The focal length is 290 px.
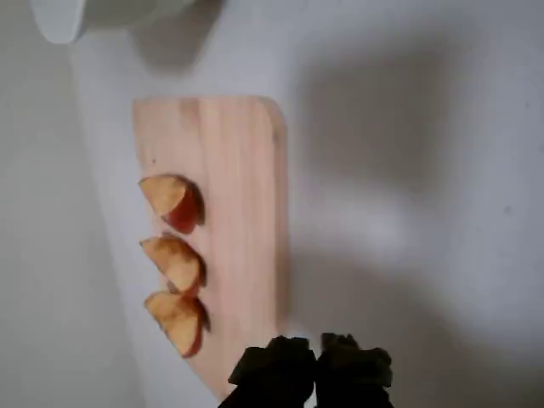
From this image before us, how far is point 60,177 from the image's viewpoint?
0.344 metres

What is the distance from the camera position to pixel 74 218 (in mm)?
361

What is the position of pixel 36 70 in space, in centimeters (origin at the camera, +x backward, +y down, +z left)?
(-30.8, -16.0, 22.3)

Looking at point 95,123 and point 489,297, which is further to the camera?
point 95,123

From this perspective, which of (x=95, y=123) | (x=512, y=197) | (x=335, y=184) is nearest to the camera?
(x=512, y=197)

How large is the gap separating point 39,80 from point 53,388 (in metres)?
0.378

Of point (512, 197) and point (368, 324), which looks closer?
point (512, 197)

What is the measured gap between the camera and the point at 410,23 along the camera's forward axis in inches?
3.51

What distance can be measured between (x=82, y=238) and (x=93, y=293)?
78 mm

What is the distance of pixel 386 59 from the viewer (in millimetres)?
97

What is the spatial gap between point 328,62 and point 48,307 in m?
0.408

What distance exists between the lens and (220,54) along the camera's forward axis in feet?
0.488

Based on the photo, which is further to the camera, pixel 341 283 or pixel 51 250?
pixel 51 250

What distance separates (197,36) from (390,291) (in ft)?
0.513

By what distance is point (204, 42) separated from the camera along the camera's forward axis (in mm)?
154

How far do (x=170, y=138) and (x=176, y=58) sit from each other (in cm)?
4.8

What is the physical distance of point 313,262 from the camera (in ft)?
0.486

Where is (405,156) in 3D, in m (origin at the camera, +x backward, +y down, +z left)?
(-0.102, -0.023, -0.054)

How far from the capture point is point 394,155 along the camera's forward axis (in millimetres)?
105

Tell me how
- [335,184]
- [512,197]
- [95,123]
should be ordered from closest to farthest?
[512,197] < [335,184] < [95,123]

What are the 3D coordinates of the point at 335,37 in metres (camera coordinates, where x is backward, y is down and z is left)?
(-0.107, -0.067, -0.031)

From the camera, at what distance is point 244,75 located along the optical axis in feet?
0.464

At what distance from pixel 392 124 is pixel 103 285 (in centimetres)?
40.2
